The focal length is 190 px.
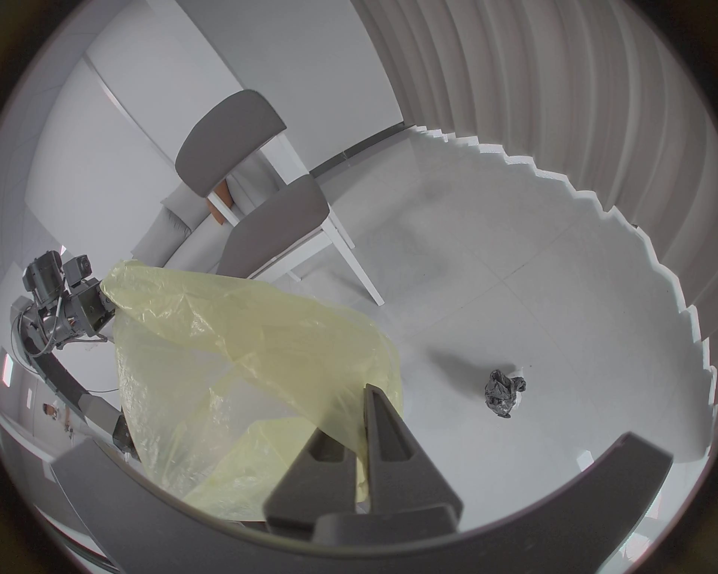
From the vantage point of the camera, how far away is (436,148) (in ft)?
4.013

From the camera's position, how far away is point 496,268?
61.0 centimetres

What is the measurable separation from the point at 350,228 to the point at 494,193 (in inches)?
30.97

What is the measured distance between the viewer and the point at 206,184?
517mm

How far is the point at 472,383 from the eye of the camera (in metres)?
0.475

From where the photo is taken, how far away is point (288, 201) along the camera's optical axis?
514 mm

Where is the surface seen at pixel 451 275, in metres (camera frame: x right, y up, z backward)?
(0.342, 0.050, -0.678)

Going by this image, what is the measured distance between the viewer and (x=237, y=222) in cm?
69.7

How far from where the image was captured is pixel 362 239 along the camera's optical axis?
983mm

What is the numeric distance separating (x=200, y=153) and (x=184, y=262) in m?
1.014

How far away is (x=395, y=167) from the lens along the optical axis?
127.9 centimetres

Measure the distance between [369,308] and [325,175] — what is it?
1.594 meters

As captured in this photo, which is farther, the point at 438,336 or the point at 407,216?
the point at 407,216

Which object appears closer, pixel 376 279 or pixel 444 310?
pixel 444 310

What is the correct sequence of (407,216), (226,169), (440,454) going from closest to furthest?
(440,454) → (226,169) → (407,216)

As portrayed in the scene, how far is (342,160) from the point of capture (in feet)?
5.716

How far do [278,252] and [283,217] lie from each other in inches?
4.51

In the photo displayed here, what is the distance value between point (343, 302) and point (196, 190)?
0.728 m

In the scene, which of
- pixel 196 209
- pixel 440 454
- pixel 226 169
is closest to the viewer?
pixel 440 454

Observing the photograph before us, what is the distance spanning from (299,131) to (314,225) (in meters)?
1.691

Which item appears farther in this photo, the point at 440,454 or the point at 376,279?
the point at 376,279

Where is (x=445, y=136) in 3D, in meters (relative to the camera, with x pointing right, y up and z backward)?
(0.720, 1.274, -1.278)

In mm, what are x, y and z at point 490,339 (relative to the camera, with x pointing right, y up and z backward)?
(401, -156, -511)
